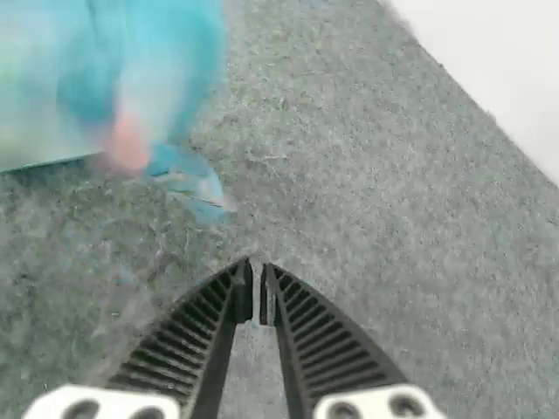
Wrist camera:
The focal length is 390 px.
From the camera, how far is the spot at (69,239) in inches? Format: JSON
Answer:
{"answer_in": 10.2}
Which lies at the greater depth: the spot at (416,240) or the spot at (49,333)? Format: JSON
Answer:
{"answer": "spot at (416,240)"}
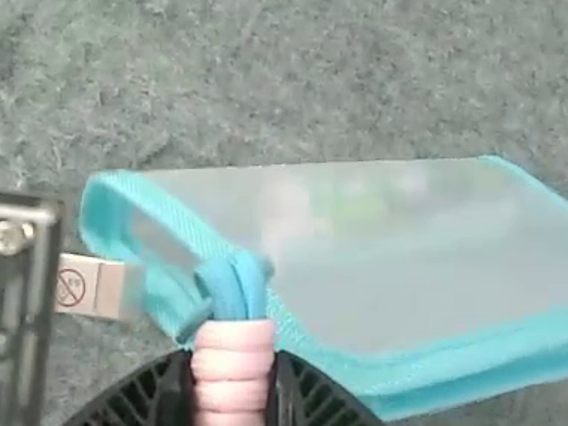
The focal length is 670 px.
From the camera, how far is the spot at (495,85) in inches? Format: JSON
Answer:
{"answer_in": 14.6}
Which lies at the greater depth: the spot at (118,420) or the spot at (177,163)? Format: JSON
Answer:
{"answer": "spot at (177,163)"}
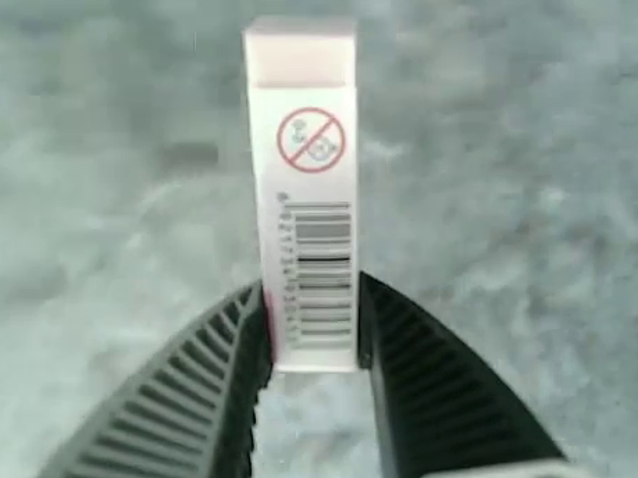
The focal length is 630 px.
From the camera, how far is the spot at (573,88) in inches? Format: JSON
Answer:
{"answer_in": 5.7}
Which lies at the greater depth: the spot at (567,361) or the eraser at (303,163)? Format: JSON
Answer:
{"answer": "spot at (567,361)"}
